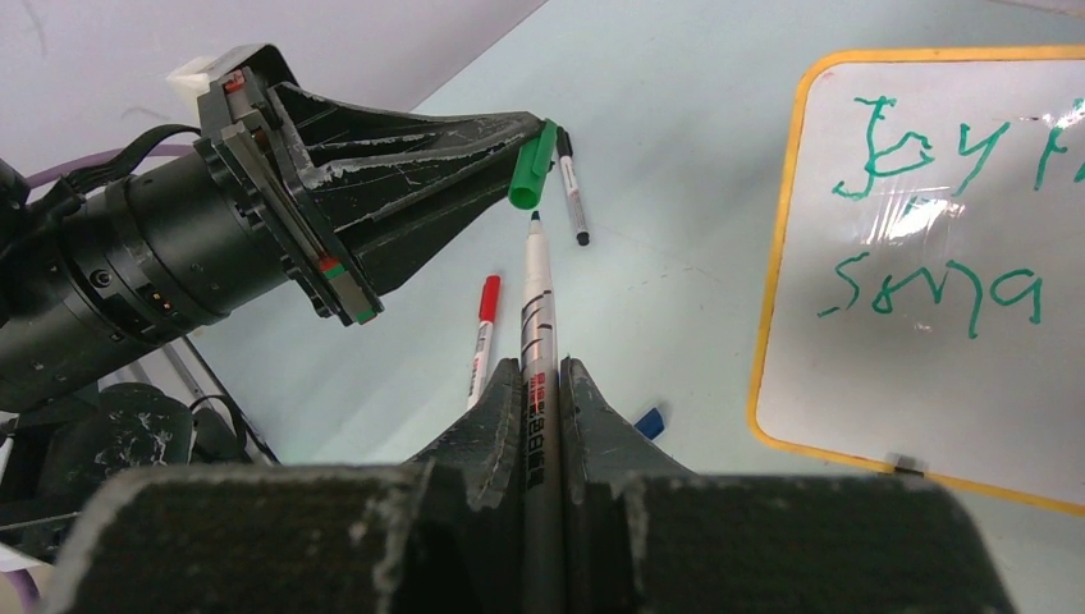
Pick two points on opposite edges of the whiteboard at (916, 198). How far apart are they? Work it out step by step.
Actual size: about 19.9 cm
Edge pixels: (916, 50), (916, 458)
Apparent size = 458 - 50 = 408 px
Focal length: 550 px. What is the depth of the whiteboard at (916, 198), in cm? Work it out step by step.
Depth = focal length * actual size / apparent size = 550 * 19.9 / 408 = 26.8 cm
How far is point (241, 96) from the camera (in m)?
0.203
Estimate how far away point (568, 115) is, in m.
0.538
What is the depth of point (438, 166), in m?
0.181
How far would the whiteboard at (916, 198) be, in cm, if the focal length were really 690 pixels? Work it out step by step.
Depth = focal length * actual size / apparent size = 690 * 19.9 / 408 = 33.7 cm
